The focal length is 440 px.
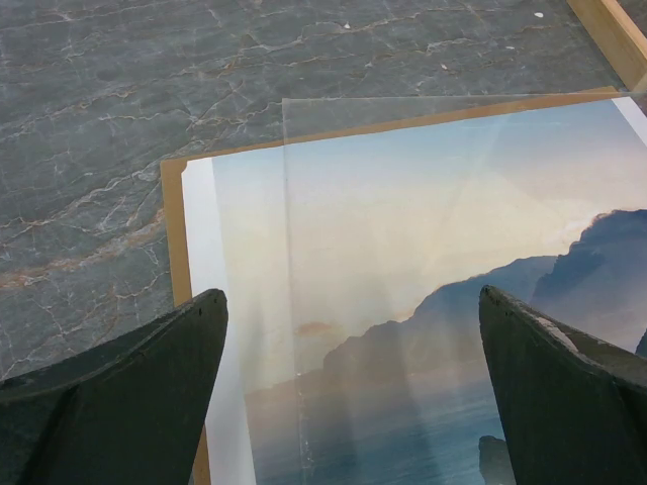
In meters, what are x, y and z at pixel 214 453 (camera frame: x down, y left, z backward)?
(0.085, 0.043, -0.179)

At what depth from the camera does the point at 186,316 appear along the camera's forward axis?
11.7 cm

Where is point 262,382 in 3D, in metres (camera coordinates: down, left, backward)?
(0.061, 0.026, -0.192)

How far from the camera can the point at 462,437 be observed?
0.180 m

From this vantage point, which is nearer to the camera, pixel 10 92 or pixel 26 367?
pixel 26 367

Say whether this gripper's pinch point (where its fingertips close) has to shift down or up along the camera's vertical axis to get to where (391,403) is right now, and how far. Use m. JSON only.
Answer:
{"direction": "down", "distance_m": 0.051}

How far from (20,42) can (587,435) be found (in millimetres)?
380

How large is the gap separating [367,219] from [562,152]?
0.135m

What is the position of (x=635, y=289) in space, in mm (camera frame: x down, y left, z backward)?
(24, -161, -213)

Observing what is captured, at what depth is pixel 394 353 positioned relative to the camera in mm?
198

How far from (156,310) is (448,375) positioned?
5.46 inches

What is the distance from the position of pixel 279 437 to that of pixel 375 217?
0.117 m

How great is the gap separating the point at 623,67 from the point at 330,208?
24.4 cm

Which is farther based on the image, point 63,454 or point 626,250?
point 626,250

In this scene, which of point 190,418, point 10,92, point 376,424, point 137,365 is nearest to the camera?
point 137,365

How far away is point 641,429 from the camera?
6.1cm

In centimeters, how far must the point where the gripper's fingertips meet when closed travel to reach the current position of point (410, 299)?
7.1

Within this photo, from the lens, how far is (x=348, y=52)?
1.010 feet

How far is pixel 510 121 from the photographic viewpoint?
0.273m

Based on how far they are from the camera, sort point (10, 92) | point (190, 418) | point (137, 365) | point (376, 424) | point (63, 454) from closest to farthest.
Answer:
1. point (63, 454)
2. point (137, 365)
3. point (190, 418)
4. point (376, 424)
5. point (10, 92)

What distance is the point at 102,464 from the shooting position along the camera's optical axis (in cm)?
7.8

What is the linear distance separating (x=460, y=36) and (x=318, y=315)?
0.243m

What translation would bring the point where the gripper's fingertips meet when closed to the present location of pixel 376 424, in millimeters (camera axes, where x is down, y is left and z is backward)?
(58, -13, -34)

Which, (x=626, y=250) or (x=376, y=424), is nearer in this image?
(x=376, y=424)

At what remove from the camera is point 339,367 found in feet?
0.639

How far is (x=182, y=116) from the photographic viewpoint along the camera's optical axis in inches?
10.82

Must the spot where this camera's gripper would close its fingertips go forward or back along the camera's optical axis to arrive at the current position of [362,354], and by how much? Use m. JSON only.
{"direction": "forward", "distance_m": 0.049}
